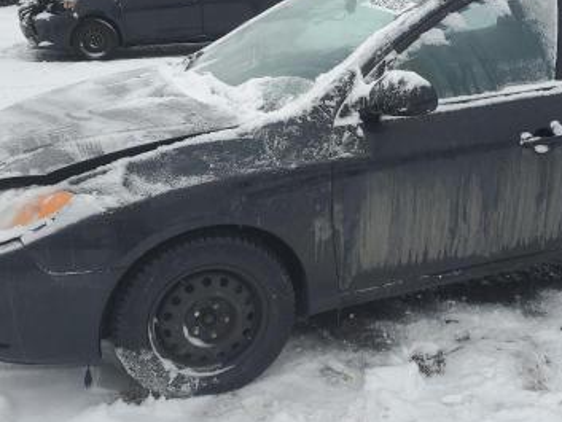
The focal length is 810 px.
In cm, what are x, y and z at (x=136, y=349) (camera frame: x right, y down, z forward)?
(-52, 50, 304)

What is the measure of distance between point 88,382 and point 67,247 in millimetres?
711

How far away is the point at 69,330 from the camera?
2954 mm

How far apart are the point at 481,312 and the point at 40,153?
201 centimetres

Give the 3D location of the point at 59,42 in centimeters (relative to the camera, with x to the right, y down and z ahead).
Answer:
(-281, -217, 1063)

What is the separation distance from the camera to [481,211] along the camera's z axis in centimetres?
333

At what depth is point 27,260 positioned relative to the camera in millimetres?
2849

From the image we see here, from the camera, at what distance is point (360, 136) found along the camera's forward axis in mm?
3094

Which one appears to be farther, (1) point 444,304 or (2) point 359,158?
(1) point 444,304

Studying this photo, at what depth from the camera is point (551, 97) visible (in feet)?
11.0

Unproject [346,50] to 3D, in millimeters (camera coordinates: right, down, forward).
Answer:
(272, -672, 3354)

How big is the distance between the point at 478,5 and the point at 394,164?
0.83 m

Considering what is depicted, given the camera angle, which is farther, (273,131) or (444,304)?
(444,304)

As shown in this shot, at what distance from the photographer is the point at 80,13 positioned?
417 inches

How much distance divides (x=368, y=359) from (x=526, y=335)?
2.31 feet

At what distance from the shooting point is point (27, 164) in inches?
120

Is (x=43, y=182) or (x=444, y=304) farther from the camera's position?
(x=444, y=304)

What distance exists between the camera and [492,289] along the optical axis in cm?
393

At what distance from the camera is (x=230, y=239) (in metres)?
3.01

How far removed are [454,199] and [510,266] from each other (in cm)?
47

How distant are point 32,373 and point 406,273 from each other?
155 cm
